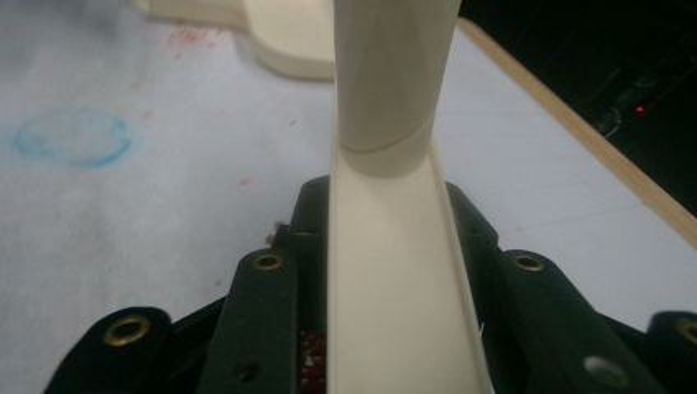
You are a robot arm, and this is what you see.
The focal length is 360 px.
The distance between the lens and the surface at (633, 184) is three hundred twenty-eight millimetres.
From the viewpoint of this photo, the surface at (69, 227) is one hundred forty-seven millimetres away.
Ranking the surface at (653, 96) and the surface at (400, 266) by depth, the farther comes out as the surface at (653, 96).
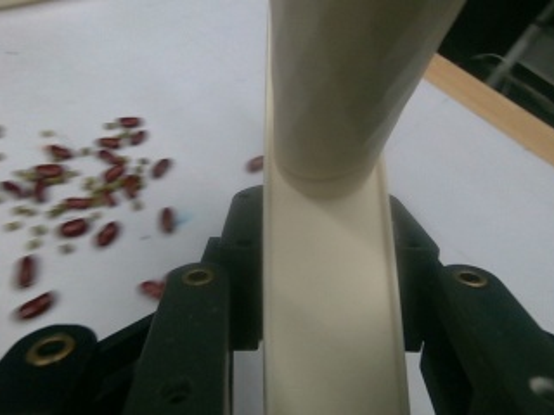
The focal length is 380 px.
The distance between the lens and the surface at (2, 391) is fifty-one millimetres.
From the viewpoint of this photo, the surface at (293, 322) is seventy-four millimetres away.
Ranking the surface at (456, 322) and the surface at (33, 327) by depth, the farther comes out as the surface at (33, 327).
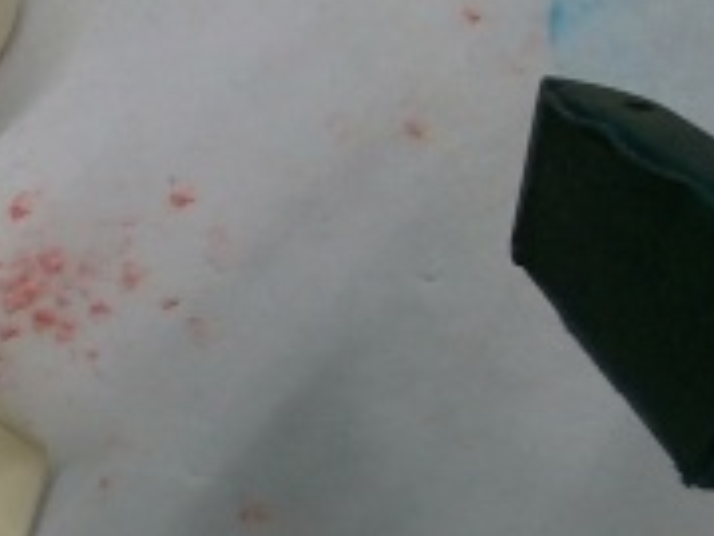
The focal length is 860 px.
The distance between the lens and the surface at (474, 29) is one hundred seventy-five millimetres.
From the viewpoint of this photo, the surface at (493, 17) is one hundred seventy-six millimetres away.
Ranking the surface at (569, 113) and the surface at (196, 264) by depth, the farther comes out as the surface at (196, 264).
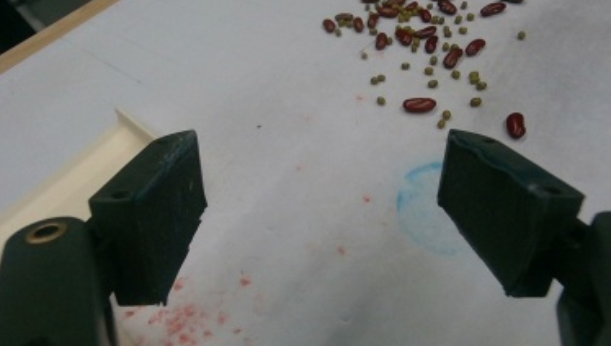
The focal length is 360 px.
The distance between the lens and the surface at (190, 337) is one hundred forty-nine millimetres.
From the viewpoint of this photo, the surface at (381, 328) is one hundred thirty-seven millimetres away.
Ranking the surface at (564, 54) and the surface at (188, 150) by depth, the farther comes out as the surface at (564, 54).
